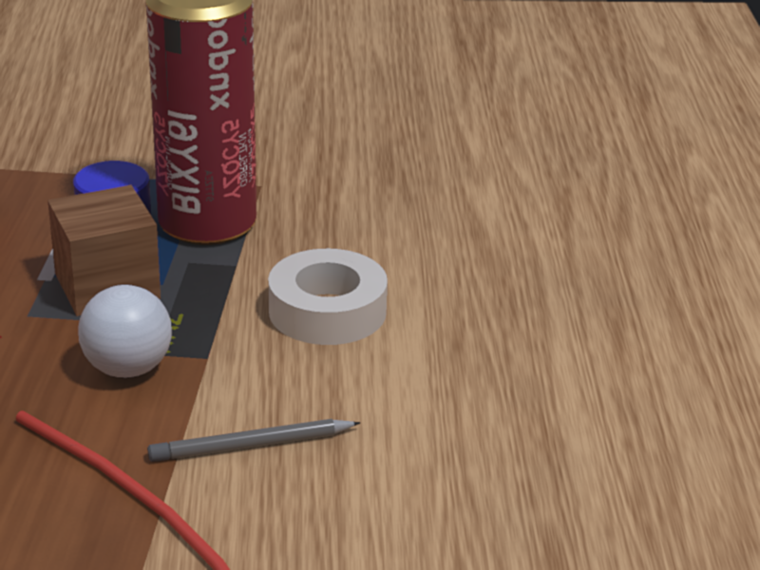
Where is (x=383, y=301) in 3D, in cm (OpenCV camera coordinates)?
(0.2, 0.8, 79.4)

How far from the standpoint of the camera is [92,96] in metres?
1.007

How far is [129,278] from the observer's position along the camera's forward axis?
31.55 inches

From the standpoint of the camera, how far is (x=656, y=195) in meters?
0.919

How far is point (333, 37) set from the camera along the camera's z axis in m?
1.091

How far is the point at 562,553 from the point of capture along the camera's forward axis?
0.663 metres

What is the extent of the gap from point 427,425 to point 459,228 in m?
0.177

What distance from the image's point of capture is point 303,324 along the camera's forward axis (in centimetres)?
78.1

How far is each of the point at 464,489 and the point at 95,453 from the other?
0.160 meters

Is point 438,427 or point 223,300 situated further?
point 223,300

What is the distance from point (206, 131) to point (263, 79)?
0.726ft

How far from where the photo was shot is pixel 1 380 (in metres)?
0.754

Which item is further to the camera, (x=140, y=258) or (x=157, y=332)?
(x=140, y=258)

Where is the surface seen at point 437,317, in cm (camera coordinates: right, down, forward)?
(2.9, 1.6, 80.8)

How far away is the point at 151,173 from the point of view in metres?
0.925

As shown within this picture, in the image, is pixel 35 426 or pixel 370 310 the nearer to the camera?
pixel 35 426

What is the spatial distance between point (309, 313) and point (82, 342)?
4.28 inches
